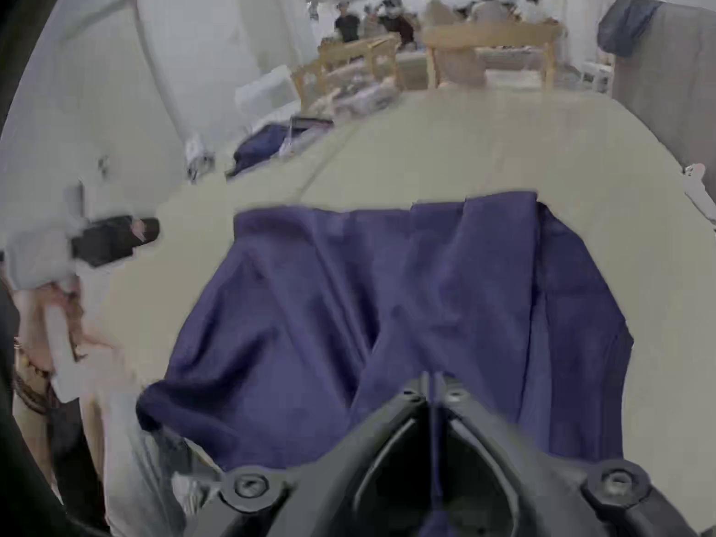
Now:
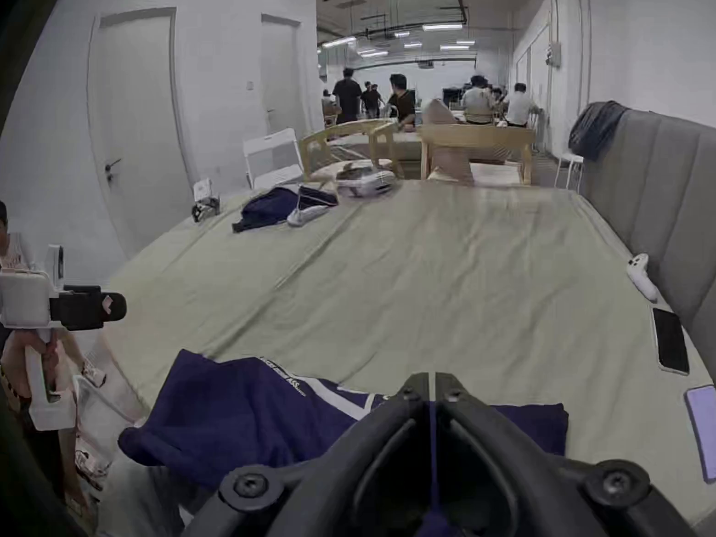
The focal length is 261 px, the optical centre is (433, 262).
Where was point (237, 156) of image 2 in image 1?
[230, 107]
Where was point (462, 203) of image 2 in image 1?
[478, 109]
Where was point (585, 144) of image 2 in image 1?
[617, 40]
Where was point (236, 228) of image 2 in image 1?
[229, 176]
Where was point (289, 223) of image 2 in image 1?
[280, 157]
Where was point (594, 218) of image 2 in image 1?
[633, 123]
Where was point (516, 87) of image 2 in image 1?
out of view
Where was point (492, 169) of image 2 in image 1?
[510, 75]
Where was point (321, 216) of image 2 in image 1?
[315, 141]
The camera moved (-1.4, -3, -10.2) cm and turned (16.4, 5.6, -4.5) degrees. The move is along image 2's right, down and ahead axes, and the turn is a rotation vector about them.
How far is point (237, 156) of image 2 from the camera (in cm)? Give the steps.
Match in image 1: (230, 107)
Lens distortion: too large to triangulate
Estimated depth ~ 205.5 cm
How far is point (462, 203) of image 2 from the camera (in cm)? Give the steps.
Match in image 1: (478, 109)
Lens distortion: too large to triangulate
Estimated depth ~ 85.8 cm
